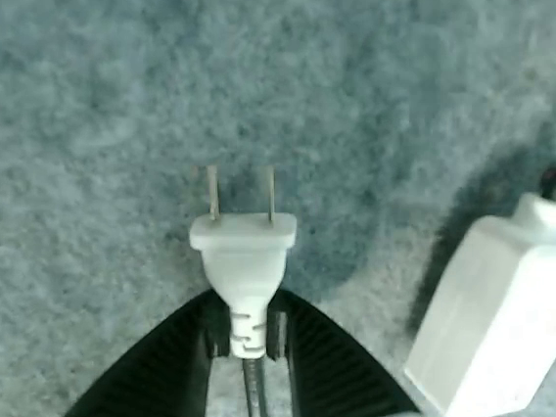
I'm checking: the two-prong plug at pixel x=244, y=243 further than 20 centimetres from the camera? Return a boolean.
false
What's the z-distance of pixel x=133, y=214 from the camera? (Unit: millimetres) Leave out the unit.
105
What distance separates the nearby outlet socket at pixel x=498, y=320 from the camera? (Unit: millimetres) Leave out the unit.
109
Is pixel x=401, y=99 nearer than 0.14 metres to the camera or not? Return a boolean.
true
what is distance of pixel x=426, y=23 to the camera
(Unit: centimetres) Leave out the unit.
9.3
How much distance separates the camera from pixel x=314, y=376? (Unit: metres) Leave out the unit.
0.092
